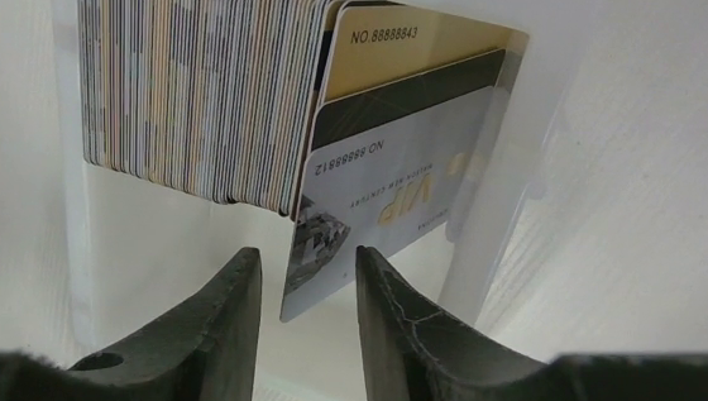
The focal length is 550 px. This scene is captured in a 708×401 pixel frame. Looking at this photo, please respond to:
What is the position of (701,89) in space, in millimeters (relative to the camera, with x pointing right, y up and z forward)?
(103, 33, 170)

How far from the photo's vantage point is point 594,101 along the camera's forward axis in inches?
7.04

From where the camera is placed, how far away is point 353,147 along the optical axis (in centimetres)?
13.0

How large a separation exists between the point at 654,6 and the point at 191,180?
140 millimetres

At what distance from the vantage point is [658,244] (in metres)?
0.194

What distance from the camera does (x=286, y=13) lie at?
0.104 m

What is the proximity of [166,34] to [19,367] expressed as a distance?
0.321 ft

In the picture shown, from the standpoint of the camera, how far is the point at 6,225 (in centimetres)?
27.9

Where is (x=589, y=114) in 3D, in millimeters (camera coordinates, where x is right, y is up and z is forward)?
(75, 28, 181)

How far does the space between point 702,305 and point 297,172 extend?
0.529 feet

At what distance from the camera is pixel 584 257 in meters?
0.203

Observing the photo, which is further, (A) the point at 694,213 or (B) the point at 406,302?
(A) the point at 694,213

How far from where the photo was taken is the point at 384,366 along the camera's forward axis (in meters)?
0.081

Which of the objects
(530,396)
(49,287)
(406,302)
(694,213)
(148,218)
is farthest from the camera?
(49,287)

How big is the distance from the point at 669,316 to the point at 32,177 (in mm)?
283

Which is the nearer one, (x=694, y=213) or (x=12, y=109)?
(x=694, y=213)

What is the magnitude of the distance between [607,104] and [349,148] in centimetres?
9.6

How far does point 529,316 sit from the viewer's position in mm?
219

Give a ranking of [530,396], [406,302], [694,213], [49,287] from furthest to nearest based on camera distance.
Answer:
[49,287]
[694,213]
[406,302]
[530,396]

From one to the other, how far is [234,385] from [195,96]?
0.064 m

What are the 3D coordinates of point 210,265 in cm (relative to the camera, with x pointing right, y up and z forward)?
(-6.7, -3.0, 25.1)

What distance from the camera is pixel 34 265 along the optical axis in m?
0.287
